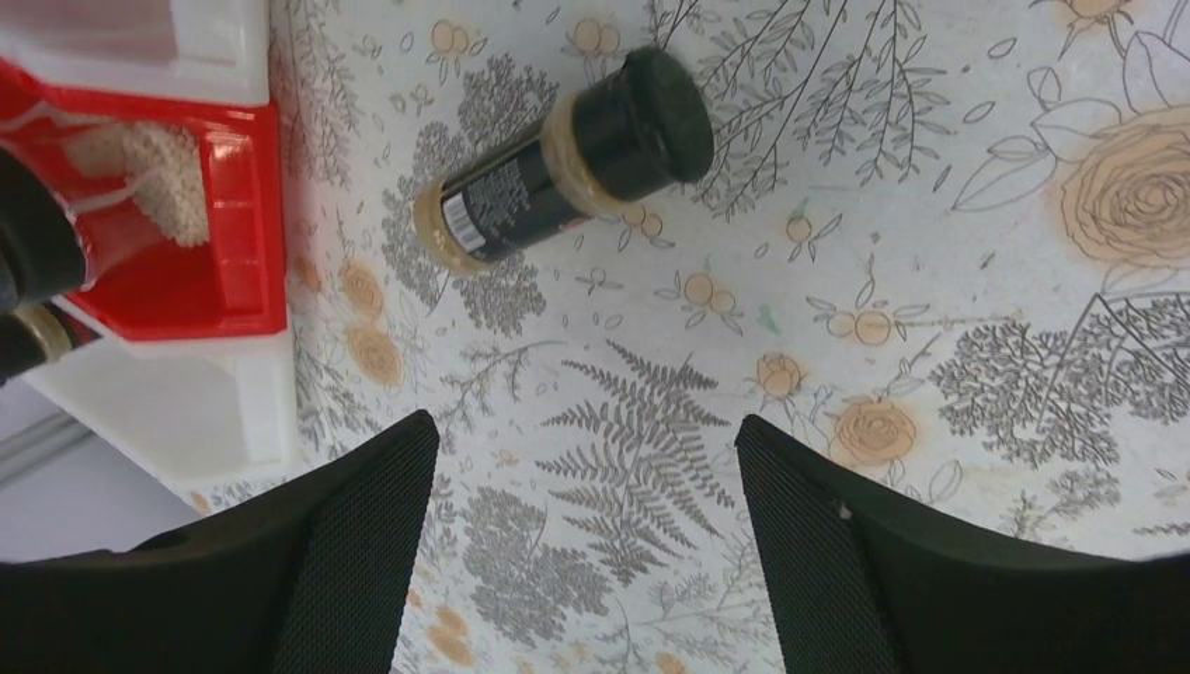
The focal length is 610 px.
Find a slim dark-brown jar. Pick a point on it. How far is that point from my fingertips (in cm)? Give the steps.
Where the fingertips would meet: at (589, 419), depth ≈ 14.9 cm
Slim dark-brown jar: at (622, 141), depth ≈ 16.9 cm
Forward = object depth - fingertip depth = 16.9 - 14.9 = 2.0 cm
Right of the fingertips ≈ 0.9 cm
Down from the fingertips ≈ -7.5 cm
Straight-line distance = √(forward² + right² + down²) = √(2.0² + 0.9² + (-7.5)²) = 7.8 cm
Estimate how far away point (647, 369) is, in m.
0.255
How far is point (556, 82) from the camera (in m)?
0.211
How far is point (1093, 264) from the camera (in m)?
0.166
